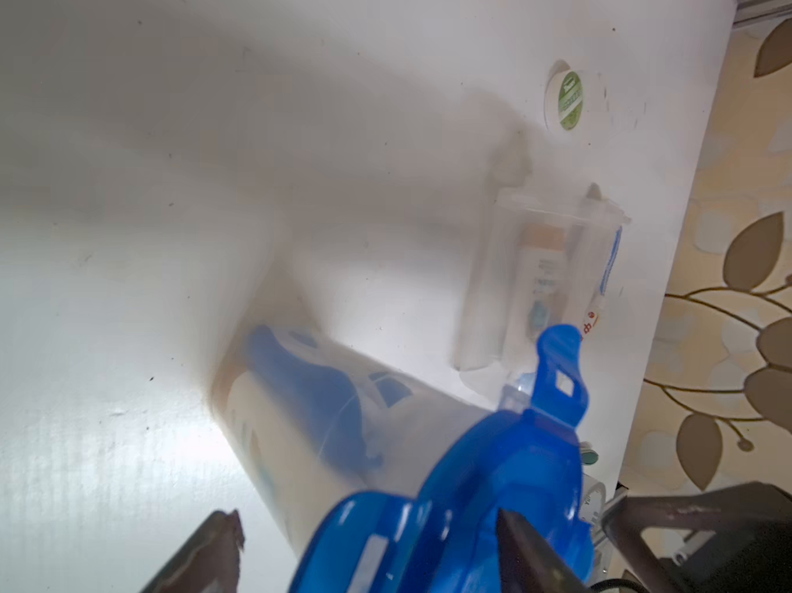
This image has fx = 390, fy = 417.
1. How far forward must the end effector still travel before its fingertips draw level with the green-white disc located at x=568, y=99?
11.7 in in the pointing direction.
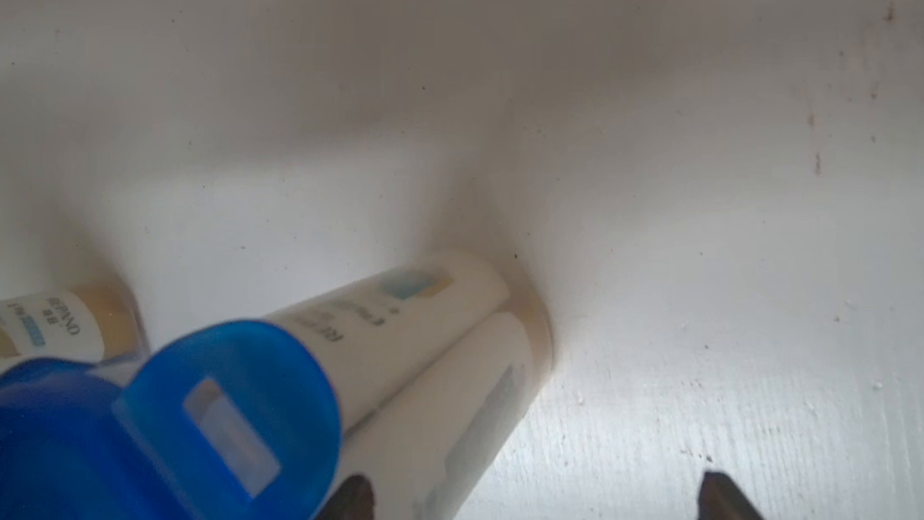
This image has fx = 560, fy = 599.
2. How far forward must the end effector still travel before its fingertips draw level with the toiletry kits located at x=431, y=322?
2.9 in in the pointing direction.
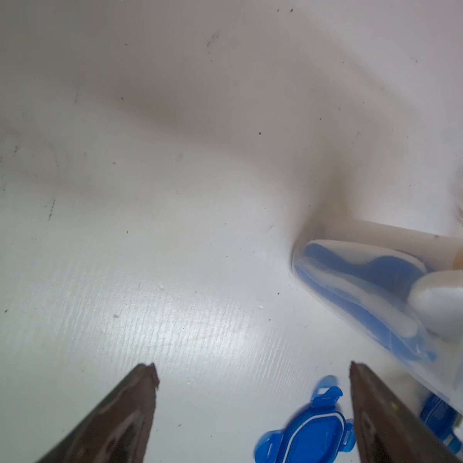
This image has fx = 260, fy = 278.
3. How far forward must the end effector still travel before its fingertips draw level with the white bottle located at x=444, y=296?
1.2 in in the pointing direction.
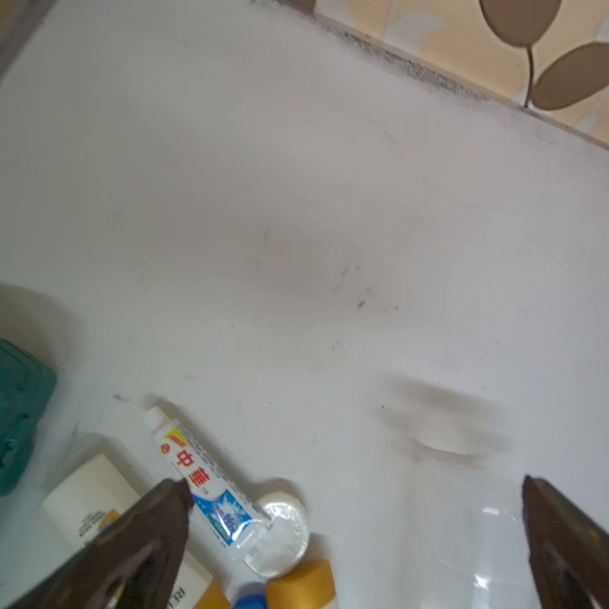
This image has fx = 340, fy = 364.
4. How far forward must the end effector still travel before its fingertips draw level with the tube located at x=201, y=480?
3.2 in in the pointing direction.
